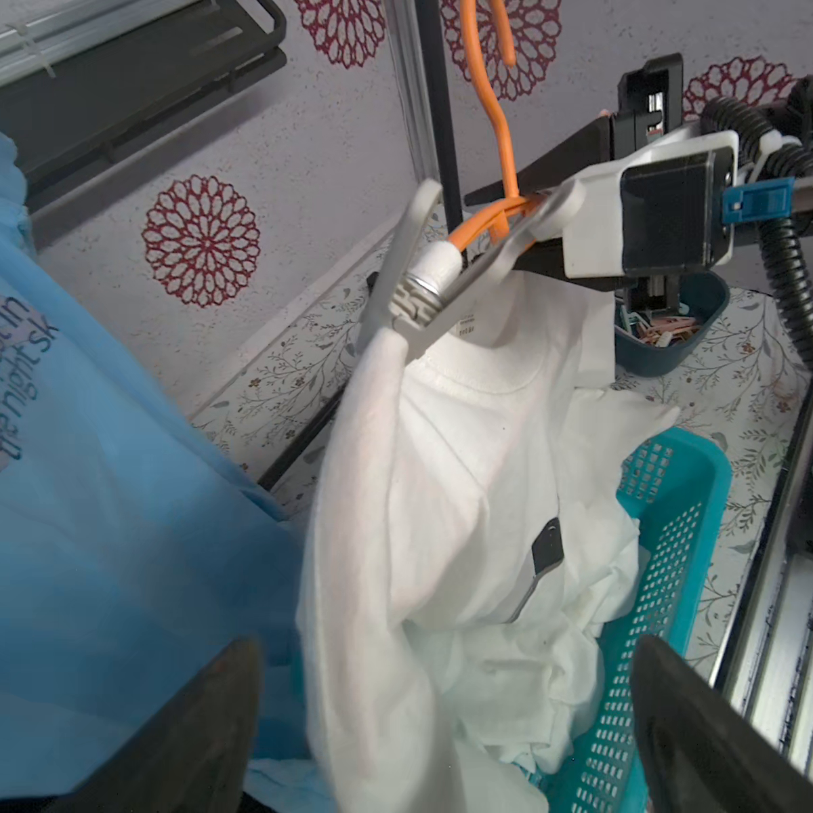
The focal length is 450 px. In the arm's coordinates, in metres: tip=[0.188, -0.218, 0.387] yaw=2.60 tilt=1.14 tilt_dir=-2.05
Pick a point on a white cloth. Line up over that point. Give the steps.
White cloth: pixel (475, 447)
Going straight down, the gripper lands at: (513, 747)
Offset right in the image: about 0.000 m
Offset up in the image: about 0.085 m
Image right, in the arm's axes = (cos(yaw), sin(yaw)) = (cos(2.60), sin(2.60)) = (-0.857, 0.516)
Image up, in the arm's axes = (-sin(yaw), cos(yaw)) = (-0.516, -0.857)
Move = offset right * image right + offset up * image up = 0.000 * (-0.857, 0.516) + 0.085 * (-0.516, -0.857) = (-0.044, -0.073) m
New position = tip + move = (0.188, -0.218) + (-0.044, -0.073) = (0.144, -0.291) m
Length of the move = sqrt((-0.044)^2 + (-0.073)^2) = 0.085 m
Lined up before moving (within 0.02 m)? 0.085 >= 0.02, so no
